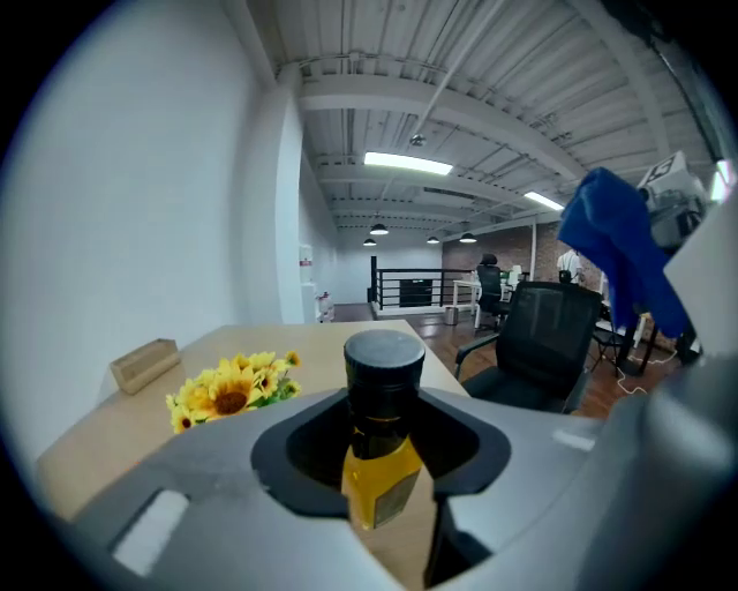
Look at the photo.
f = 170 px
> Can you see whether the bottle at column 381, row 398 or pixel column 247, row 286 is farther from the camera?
Seen from the camera, of the bottle at column 381, row 398 and pixel column 247, row 286 the further one is pixel column 247, row 286.
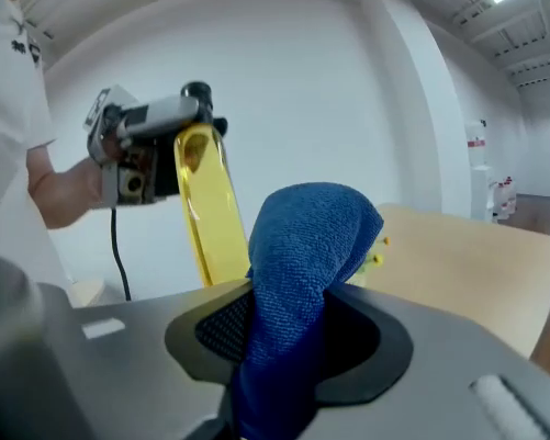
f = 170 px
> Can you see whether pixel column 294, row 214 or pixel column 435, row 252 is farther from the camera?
Seen from the camera, of pixel column 294, row 214 and pixel column 435, row 252 the further one is pixel column 435, row 252.
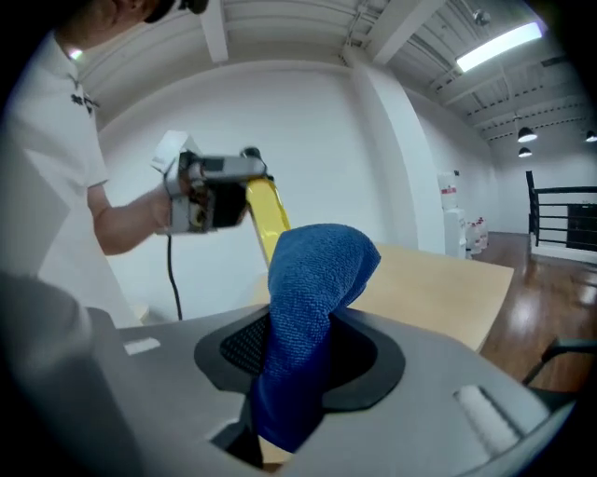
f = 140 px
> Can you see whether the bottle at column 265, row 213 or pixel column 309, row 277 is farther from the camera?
Seen from the camera, of the bottle at column 265, row 213 and pixel column 309, row 277 the further one is the bottle at column 265, row 213.
